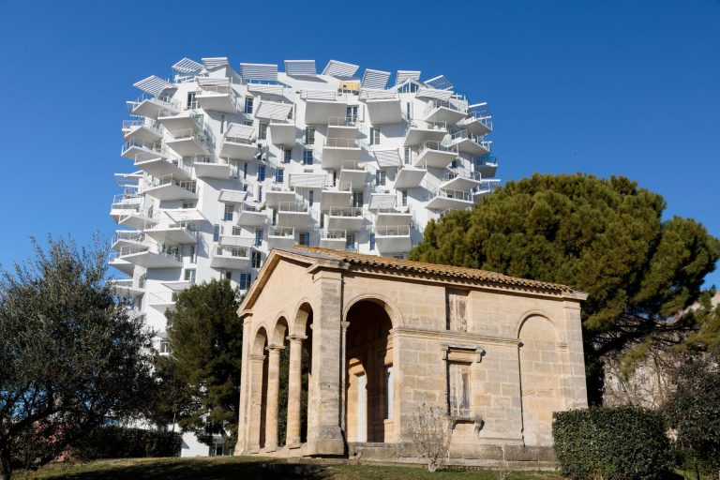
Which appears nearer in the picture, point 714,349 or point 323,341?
point 323,341

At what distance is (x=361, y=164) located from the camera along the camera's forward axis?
249ft

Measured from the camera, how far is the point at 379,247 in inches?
2822

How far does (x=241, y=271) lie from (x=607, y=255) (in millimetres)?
46490

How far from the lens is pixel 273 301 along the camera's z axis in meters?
24.1

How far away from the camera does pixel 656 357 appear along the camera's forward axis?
96.1 feet

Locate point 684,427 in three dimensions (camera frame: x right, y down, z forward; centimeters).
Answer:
(858, 497, 1892)

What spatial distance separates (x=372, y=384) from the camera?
931 inches

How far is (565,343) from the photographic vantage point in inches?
910

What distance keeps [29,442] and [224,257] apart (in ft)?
161

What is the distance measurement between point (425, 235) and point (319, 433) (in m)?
16.9

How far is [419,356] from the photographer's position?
20.5 metres

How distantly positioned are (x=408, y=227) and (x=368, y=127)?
43.6 feet

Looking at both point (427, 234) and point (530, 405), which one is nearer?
point (530, 405)

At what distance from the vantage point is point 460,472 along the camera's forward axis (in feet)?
59.0

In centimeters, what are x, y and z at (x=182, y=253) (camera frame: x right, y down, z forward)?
(-1732, 133, 6981)

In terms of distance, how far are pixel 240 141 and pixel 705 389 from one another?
60118 mm

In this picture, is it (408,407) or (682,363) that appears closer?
(408,407)

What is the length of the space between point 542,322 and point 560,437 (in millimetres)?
5449

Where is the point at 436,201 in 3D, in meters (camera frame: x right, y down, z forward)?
(7.83, -3.99, 73.44)

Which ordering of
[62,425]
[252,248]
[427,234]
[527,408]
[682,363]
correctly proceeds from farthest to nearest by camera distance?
[252,248], [427,234], [682,363], [527,408], [62,425]

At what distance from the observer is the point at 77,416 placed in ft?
59.0

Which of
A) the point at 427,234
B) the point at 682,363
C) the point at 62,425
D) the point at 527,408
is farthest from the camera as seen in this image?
the point at 427,234
